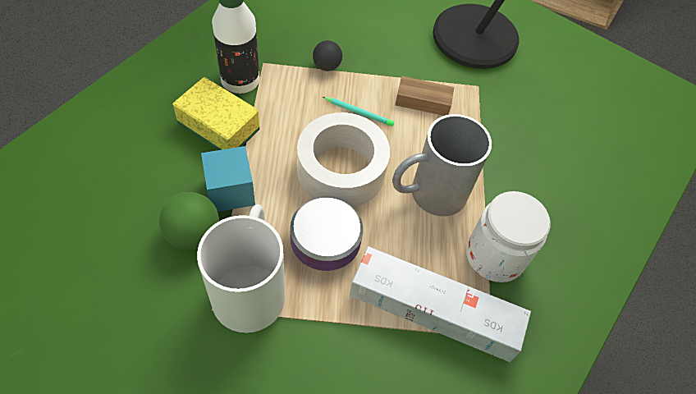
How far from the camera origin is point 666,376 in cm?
140.8

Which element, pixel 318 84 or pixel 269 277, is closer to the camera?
pixel 269 277

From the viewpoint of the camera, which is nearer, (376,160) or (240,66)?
(376,160)

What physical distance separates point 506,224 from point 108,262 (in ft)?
1.479

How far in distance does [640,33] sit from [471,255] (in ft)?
5.581

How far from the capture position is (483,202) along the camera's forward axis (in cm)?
76.9

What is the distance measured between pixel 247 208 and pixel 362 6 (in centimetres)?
40.8

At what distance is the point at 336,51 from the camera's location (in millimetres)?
839

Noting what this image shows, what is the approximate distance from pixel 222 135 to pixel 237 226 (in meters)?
0.174

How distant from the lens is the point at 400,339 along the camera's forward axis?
668 mm

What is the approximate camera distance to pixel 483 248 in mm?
668

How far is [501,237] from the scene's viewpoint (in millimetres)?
635

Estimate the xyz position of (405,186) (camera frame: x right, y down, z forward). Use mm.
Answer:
(70, -13, 732)

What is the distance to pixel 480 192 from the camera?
30.56 inches

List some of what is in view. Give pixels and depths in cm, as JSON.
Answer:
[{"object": "cube", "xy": [228, 178], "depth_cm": 69.7}, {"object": "sponge", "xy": [217, 115], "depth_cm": 76.0}]

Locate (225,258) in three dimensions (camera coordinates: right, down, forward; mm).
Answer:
(-134, 67, 657)

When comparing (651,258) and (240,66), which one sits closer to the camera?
(240,66)

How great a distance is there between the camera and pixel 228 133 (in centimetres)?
74.6
